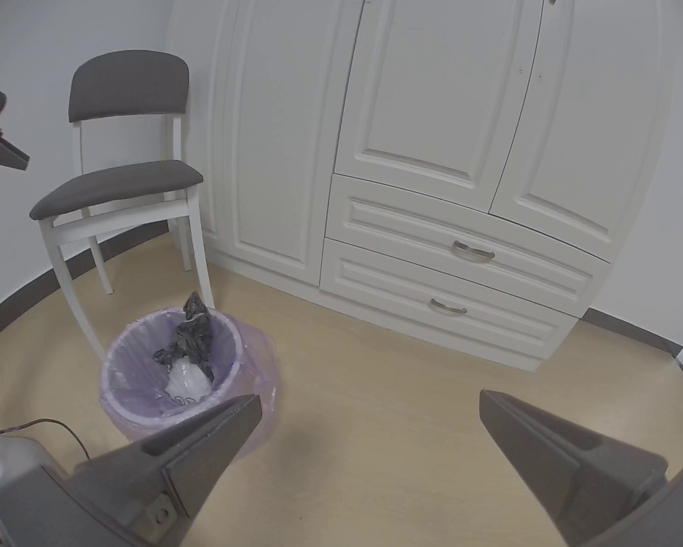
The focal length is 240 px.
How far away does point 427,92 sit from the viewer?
1.404 ft

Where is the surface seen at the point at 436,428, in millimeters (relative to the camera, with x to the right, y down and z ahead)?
(222, 372, 480)

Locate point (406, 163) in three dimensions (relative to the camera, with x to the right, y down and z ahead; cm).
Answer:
(15.0, -25.9, 51.9)

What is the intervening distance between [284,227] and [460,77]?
613 millimetres

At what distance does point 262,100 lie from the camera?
0.569 m

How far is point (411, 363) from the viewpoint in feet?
2.153

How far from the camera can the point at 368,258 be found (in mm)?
668

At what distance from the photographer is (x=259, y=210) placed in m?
0.737

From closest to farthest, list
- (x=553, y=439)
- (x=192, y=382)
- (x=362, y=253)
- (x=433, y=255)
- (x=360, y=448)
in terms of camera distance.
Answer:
(x=553, y=439) → (x=192, y=382) → (x=360, y=448) → (x=433, y=255) → (x=362, y=253)

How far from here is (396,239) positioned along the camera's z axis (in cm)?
61.2

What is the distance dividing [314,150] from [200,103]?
18.80 inches

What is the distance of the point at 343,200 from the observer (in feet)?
2.030

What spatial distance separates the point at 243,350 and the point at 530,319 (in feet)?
2.376

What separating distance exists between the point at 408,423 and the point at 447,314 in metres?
0.324

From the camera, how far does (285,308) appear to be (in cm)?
80.2

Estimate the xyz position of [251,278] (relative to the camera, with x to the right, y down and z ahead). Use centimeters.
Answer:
(-35.1, 1.8, 90.6)

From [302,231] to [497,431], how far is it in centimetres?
69.2

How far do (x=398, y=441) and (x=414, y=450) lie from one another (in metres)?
0.042

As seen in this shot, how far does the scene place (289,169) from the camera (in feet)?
2.087

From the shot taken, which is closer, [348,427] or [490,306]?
[348,427]

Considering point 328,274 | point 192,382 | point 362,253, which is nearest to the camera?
point 192,382

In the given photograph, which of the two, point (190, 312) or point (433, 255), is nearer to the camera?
point (190, 312)

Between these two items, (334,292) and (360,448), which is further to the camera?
(334,292)
